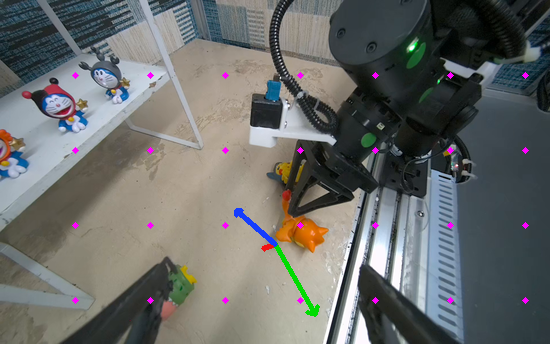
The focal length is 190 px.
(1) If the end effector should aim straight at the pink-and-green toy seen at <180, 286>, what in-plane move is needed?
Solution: Left: 10.2 centimetres / down: 14.4 centimetres.
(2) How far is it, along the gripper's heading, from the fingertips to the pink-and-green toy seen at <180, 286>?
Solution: 9.1 centimetres.
